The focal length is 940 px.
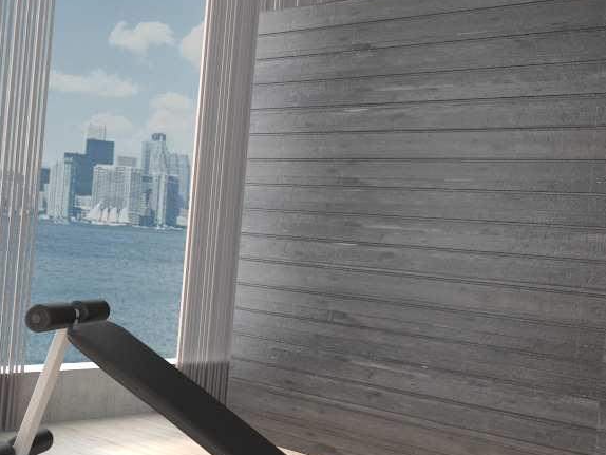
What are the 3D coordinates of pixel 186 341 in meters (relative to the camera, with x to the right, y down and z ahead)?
(-0.64, 0.63, 5.15)

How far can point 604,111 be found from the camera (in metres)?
3.49

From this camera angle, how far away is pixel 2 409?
435 cm

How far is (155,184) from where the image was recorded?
3381cm

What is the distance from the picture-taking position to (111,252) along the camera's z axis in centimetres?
3337

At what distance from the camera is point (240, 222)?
17.8 feet

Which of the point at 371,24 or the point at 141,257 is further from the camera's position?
the point at 141,257

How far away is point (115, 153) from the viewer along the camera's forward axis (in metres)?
33.4

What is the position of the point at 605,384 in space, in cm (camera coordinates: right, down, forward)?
(112, 58, 341)

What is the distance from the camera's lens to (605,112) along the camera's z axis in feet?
11.4

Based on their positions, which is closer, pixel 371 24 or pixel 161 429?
pixel 371 24

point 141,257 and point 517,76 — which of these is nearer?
point 517,76

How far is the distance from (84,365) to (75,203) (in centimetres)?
2897

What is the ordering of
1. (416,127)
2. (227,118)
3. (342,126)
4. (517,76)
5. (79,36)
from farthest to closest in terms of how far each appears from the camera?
(79,36) → (227,118) → (342,126) → (416,127) → (517,76)

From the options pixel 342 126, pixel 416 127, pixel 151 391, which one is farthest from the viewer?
pixel 342 126

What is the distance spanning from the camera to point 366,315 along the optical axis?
419 centimetres

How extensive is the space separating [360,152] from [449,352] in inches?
39.8

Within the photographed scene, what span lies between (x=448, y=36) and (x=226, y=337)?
2.25 metres

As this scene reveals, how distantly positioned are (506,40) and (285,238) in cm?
144

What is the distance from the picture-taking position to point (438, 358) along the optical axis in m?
3.91

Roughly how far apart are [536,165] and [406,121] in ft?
2.23

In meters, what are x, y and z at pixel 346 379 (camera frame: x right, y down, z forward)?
(0.20, 0.69, 4.24)

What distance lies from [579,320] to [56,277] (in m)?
30.9
